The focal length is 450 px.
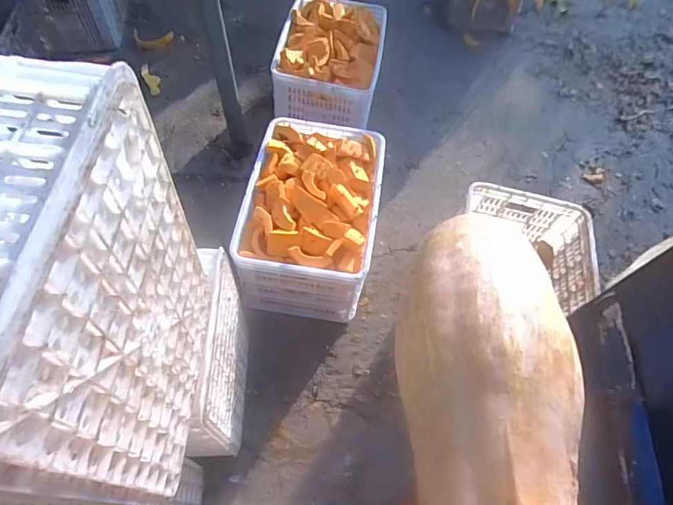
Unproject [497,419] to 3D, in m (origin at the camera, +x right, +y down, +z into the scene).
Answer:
(0.105, 0.110, 0.301)

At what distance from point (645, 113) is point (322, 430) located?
1.984 m

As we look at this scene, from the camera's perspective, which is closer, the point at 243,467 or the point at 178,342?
the point at 178,342

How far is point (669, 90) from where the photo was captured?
2.221m

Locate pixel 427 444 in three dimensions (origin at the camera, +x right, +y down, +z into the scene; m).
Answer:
(0.063, 0.134, 0.319)

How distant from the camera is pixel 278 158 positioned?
1326 millimetres

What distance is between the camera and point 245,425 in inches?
47.84

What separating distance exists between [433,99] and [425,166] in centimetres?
40.1

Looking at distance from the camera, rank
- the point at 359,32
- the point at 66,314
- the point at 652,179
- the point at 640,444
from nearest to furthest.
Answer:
the point at 66,314 → the point at 640,444 → the point at 359,32 → the point at 652,179

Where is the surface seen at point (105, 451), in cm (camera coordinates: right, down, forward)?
(-21.9, 18.9, 42.9)

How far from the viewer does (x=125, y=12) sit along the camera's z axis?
6.874 ft

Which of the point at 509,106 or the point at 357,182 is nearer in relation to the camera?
the point at 357,182

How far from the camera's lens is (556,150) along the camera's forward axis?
186.6 cm

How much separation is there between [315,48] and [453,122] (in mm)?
665

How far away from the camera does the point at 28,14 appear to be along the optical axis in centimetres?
179.2

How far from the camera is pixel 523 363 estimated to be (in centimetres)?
31.9

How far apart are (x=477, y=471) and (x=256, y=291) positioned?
1056 mm

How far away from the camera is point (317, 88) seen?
1494 mm

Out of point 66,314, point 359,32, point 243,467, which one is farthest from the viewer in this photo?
point 359,32

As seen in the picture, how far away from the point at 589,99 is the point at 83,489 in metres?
2.360

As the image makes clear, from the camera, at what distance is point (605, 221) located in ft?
5.585

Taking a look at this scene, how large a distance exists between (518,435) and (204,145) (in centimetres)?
164.8

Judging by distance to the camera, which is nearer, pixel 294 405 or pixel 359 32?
pixel 294 405
